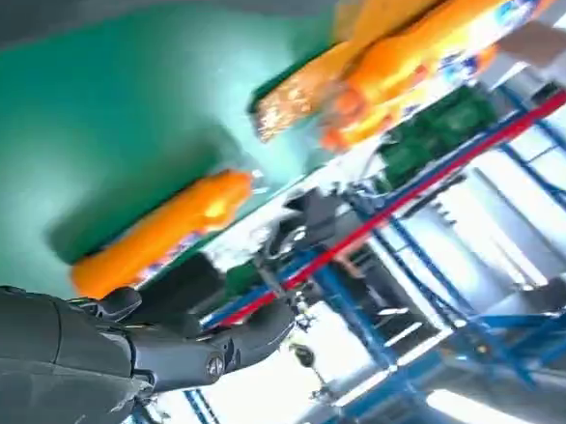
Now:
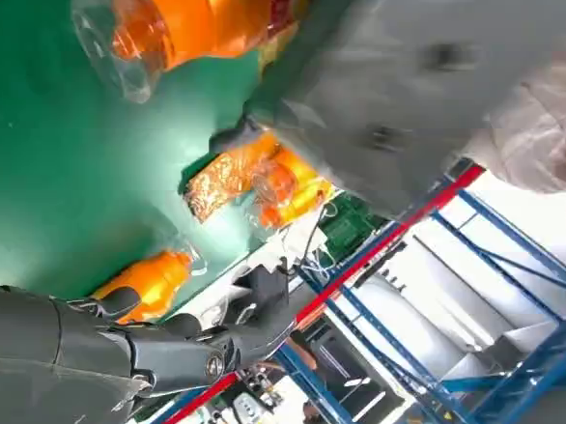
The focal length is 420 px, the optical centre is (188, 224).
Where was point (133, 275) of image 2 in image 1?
[196, 191]
